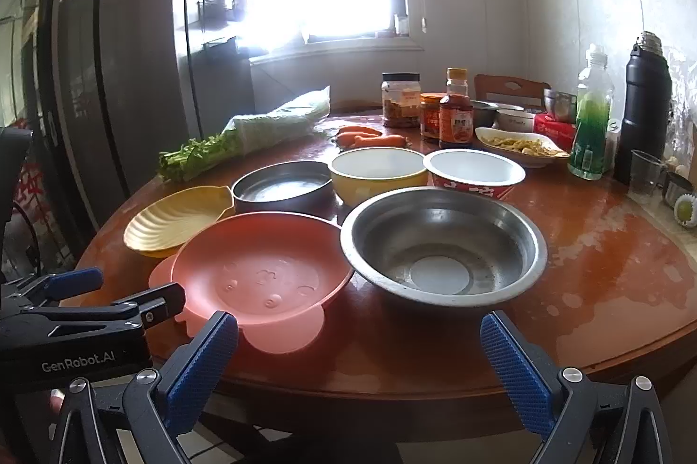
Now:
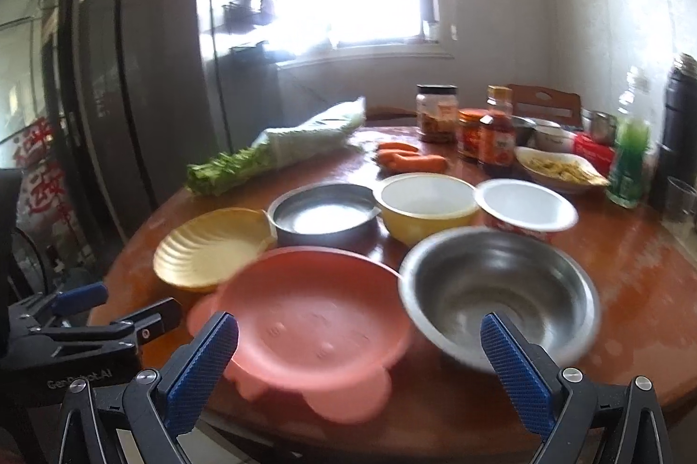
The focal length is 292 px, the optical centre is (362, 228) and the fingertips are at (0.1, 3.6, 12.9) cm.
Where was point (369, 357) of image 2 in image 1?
[311, 301]
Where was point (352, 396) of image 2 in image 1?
[290, 331]
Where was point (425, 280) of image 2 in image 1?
[370, 235]
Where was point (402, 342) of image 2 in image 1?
[341, 285]
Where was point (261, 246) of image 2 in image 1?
[221, 215]
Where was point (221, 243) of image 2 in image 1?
[188, 218]
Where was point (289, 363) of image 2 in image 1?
[239, 311]
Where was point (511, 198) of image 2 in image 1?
[461, 162]
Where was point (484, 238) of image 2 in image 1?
[430, 196]
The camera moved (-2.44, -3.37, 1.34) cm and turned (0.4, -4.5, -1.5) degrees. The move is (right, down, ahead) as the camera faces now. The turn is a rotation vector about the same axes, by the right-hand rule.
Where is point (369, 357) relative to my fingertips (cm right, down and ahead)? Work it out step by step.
Match in image 1: (311, 301)
Lens distortion: too large to triangulate
Depth by eye ≈ 18.1 cm
Right of the camera ≈ 0.5 cm
Down from the camera ≈ 8.5 cm
From the fingertips = (right, down, depth) - fingertips = (0.5, 8.5, 18.1) - (0.1, 3.6, 12.9) = (0.4, 4.9, 5.2) cm
Between the fingers? no
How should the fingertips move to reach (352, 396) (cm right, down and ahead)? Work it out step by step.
Match in image 1: (290, 331)
Lens distortion: too large to triangulate
Depth by eye ≈ 13.7 cm
Right of the camera ≈ -0.5 cm
Down from the camera ≈ 8.9 cm
From the fingertips = (right, down, depth) - fingertips = (-0.5, 8.9, 13.7) - (0.1, 3.6, 12.9) = (-0.6, 5.3, 0.8) cm
Between the fingers? no
